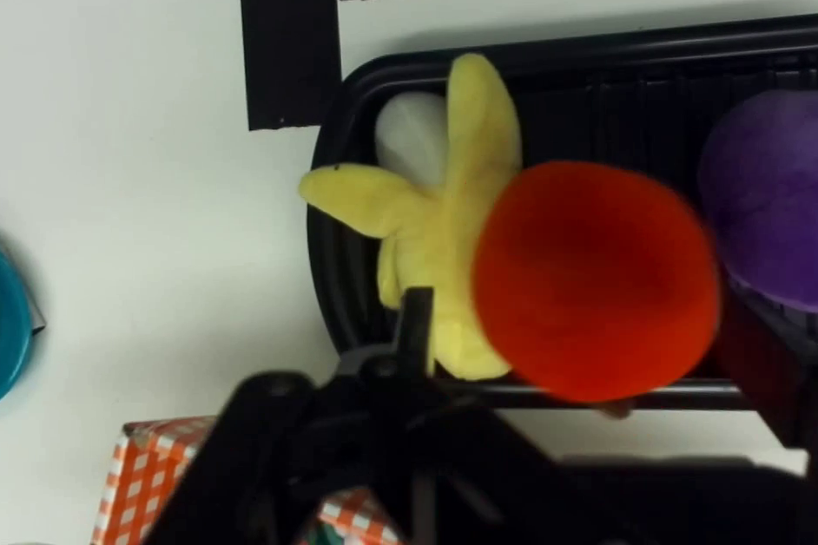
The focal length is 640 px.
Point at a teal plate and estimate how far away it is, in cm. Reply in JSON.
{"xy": [2, 329], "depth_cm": 33.5}
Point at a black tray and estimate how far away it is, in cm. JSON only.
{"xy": [617, 47], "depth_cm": 25.6}
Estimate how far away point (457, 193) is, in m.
0.241
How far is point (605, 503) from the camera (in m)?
0.078
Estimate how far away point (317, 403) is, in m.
0.115
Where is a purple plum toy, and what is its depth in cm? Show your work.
Position in the image: (817, 199)
Endpoints: (814, 90), (814, 312)
Size in pixels = 312 − 90 = 222 px
Physical size ≈ 7.1 cm
Depth = focal length × physical size / size in pixels = 640 × 7.1 / 222 = 20.5 cm
